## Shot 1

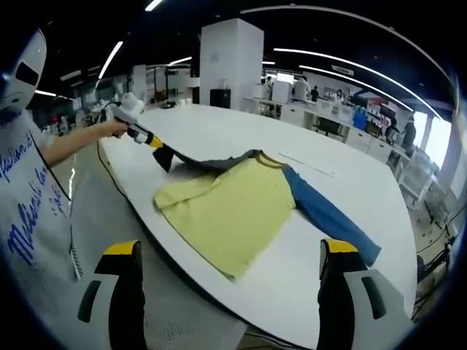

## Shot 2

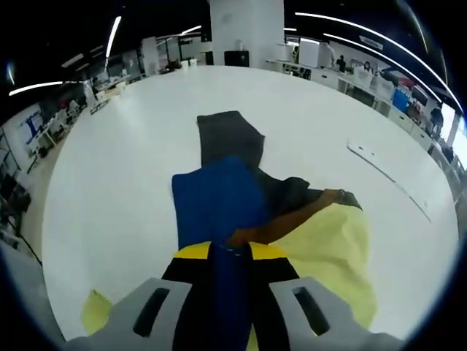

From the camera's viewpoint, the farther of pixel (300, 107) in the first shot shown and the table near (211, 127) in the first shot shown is pixel (300, 107) in the first shot shown.
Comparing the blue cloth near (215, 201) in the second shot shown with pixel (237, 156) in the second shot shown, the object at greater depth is pixel (237, 156) in the second shot shown.
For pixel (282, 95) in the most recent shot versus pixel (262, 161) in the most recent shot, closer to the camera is pixel (262, 161) in the most recent shot.
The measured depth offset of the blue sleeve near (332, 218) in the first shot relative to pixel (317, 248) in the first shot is 0.063 m.
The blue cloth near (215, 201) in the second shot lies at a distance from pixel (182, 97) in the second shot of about 0.408 m.
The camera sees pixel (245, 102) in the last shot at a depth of 0.363 m.
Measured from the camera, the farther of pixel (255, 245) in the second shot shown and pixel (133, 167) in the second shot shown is pixel (133, 167) in the second shot shown.
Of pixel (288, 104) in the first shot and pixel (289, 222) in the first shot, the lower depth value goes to pixel (289, 222) in the first shot.
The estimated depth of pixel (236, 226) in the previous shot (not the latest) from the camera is 0.329 m.
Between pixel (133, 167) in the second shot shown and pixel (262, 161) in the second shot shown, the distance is 0.193 m.
